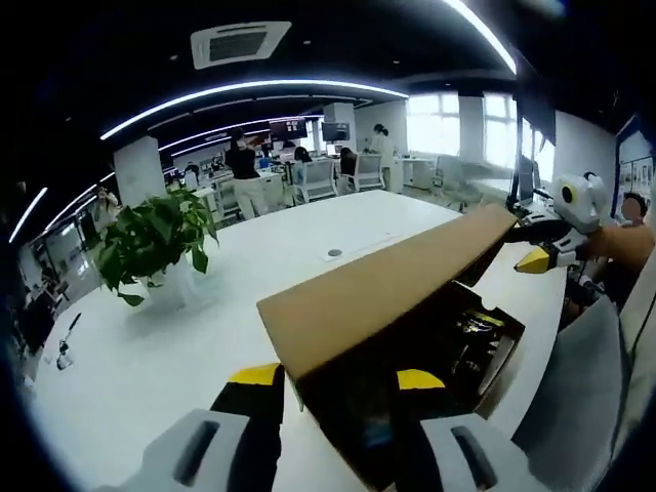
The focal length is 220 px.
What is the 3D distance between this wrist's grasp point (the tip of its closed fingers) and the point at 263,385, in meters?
0.052

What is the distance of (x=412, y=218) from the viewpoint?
2.762 feet

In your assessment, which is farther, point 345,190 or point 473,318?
point 345,190

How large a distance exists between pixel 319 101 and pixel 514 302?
641.8 centimetres

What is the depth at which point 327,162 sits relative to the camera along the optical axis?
262.3 centimetres

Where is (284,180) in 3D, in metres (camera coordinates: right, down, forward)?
(-0.848, -1.370, 3.158)

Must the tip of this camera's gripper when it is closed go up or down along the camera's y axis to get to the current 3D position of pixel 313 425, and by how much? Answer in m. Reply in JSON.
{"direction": "down", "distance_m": 0.161}

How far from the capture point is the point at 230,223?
2.925 metres

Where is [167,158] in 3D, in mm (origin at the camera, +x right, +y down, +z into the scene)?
(-4658, -2984, 3946)

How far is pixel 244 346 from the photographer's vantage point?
1.160 ft

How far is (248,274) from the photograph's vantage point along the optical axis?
0.570m

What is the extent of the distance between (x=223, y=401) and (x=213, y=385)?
0.308 m

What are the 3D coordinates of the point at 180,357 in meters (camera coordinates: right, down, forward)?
(-0.315, 0.180, 0.321)

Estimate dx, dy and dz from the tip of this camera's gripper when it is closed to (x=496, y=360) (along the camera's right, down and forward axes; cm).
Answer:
(21.4, 7.3, 8.7)

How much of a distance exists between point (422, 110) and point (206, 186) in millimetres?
5474

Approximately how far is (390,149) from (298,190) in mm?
1735

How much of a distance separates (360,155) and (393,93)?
3055 millimetres

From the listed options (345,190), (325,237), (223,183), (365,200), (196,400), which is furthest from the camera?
(345,190)

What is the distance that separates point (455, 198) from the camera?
8.404ft

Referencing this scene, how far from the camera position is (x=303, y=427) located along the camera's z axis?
8.99 inches

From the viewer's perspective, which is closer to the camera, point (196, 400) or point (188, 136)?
point (196, 400)

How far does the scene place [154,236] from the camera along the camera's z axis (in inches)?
12.52

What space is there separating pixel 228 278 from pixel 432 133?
17.403ft

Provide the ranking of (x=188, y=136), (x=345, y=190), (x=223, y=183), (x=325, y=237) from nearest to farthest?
(x=325, y=237) < (x=223, y=183) < (x=345, y=190) < (x=188, y=136)

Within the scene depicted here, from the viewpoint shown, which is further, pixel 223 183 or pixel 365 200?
pixel 223 183

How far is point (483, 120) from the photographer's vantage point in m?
2.898

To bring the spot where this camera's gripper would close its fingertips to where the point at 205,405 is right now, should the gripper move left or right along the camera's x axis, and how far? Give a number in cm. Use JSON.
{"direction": "left", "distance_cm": 20.8}
